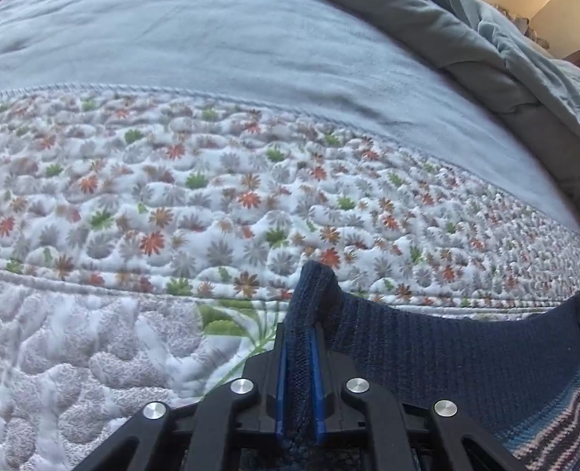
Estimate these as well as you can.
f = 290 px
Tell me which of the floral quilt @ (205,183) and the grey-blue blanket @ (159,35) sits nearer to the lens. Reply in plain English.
the floral quilt
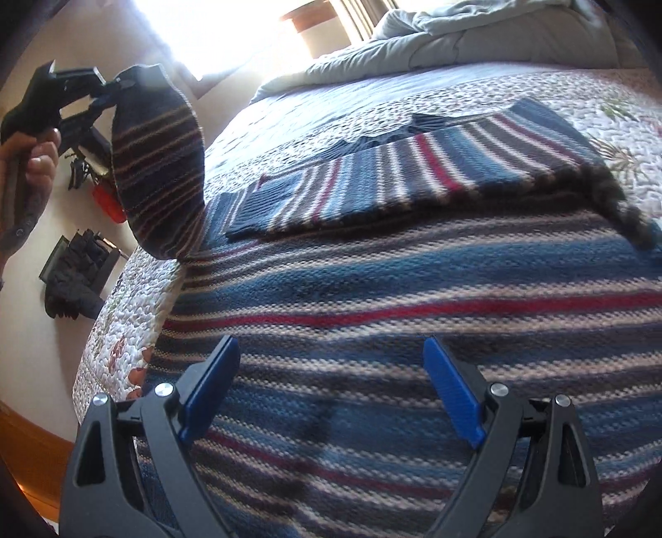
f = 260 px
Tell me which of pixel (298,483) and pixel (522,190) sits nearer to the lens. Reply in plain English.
pixel (298,483)
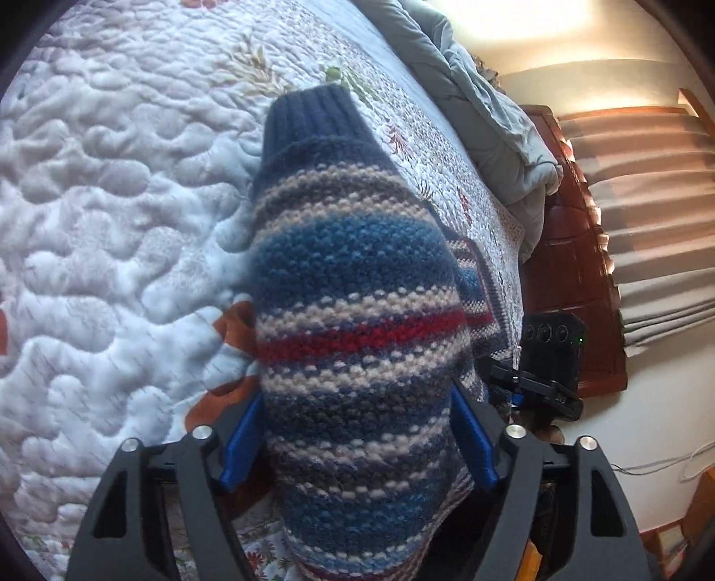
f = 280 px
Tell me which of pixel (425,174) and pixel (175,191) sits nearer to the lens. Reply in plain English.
pixel (175,191)
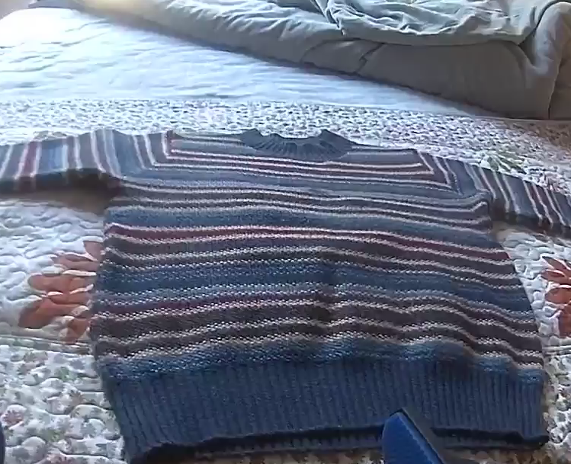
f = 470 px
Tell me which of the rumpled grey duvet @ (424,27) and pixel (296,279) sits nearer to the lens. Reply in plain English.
pixel (296,279)
